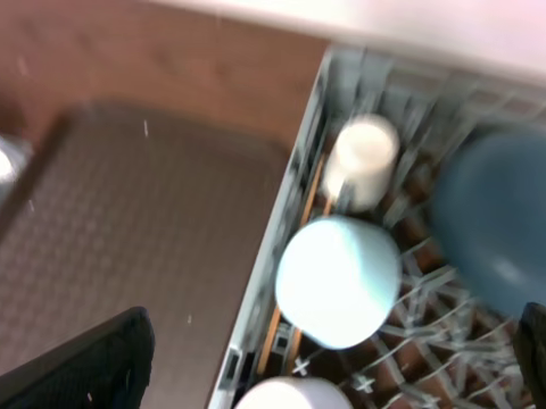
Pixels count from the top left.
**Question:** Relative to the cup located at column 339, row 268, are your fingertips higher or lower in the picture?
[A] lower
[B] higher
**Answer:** A

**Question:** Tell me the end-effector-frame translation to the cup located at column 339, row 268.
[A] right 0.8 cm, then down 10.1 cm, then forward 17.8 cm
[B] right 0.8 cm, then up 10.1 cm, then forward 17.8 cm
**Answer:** A

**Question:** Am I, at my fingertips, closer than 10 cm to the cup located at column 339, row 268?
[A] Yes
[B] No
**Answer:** B

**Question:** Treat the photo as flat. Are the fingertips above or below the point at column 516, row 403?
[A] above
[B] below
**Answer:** A

